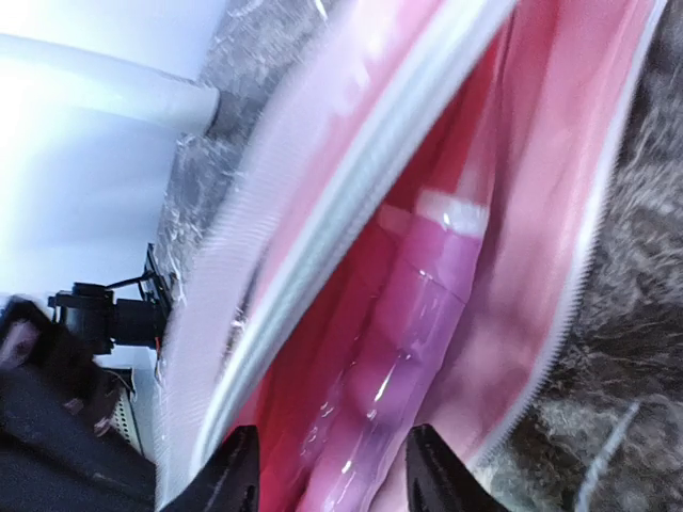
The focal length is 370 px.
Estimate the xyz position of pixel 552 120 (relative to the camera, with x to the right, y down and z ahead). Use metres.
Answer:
(0.074, -0.046, 0.101)

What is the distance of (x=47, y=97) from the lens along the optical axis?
0.957 feet

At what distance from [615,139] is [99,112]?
2.077 ft

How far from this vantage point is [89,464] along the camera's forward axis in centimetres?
7.7

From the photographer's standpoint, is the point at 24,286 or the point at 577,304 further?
the point at 24,286

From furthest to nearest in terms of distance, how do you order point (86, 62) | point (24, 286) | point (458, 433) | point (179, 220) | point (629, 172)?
point (24, 286) > point (179, 220) > point (86, 62) > point (458, 433) > point (629, 172)

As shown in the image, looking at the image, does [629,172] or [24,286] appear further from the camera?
[24,286]

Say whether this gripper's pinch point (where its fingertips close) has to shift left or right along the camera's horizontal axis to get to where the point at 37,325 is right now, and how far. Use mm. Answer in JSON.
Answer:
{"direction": "left", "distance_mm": 111}

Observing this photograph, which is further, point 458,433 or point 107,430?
point 458,433

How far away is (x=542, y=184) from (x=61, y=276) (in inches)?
27.28

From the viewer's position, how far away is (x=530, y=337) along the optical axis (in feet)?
0.34

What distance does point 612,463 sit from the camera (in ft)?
0.24

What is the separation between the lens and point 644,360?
0.07 metres

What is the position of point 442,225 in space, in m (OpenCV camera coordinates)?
(0.039, -0.011, 0.126)

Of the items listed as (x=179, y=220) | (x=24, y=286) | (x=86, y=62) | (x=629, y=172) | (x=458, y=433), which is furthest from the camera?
(x=24, y=286)

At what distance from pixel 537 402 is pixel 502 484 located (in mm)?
33

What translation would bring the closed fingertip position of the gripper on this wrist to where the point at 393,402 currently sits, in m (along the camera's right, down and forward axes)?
(0.022, 0.002, 0.034)

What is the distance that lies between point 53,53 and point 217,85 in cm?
20.9

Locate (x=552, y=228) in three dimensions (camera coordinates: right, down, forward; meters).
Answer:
(0.069, -0.009, 0.100)

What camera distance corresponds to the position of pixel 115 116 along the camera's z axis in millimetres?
492

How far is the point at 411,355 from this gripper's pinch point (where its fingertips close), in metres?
0.05

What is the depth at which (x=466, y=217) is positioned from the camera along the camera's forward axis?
0.12 m

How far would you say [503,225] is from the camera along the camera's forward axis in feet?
0.37

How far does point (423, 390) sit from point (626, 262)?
0.08 metres

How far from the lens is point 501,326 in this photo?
4.36 inches

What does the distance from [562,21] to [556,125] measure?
0.143ft

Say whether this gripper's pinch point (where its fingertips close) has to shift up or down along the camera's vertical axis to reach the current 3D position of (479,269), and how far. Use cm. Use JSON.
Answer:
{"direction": "up", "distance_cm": 4.8}
